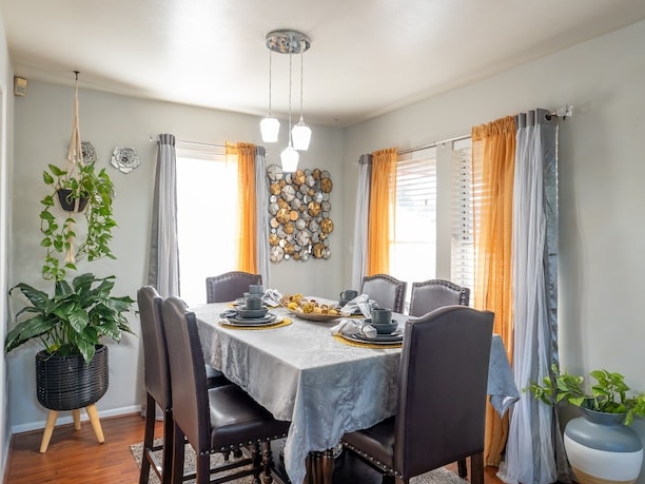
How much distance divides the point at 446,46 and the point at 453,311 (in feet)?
5.60

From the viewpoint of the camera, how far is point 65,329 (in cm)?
309

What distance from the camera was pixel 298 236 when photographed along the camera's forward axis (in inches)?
180

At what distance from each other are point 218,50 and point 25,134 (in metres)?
1.66

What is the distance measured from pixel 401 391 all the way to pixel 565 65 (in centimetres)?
221

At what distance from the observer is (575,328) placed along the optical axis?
8.90 feet

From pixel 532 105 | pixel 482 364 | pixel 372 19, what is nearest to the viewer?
pixel 482 364

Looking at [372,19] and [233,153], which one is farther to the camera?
[233,153]

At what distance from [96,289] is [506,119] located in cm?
292

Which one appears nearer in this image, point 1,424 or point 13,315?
point 1,424

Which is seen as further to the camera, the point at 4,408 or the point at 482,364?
the point at 4,408

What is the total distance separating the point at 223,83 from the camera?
3.44 meters

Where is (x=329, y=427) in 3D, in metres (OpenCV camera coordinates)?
(0.03, 0.69, 1.76)

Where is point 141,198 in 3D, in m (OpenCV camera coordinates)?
(-1.46, -0.35, 3.81)

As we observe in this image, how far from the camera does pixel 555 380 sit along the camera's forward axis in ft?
8.95

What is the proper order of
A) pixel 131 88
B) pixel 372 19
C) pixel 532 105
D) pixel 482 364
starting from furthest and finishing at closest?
pixel 131 88 → pixel 532 105 → pixel 372 19 → pixel 482 364

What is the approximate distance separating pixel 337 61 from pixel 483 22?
94 cm

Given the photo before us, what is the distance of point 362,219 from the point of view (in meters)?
4.30

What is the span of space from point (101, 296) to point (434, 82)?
276cm

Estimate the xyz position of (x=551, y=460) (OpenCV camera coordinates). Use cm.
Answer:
(131, 124, 268)

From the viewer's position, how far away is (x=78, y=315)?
9.58ft

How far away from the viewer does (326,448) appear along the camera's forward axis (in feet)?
5.77

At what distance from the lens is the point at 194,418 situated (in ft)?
6.42
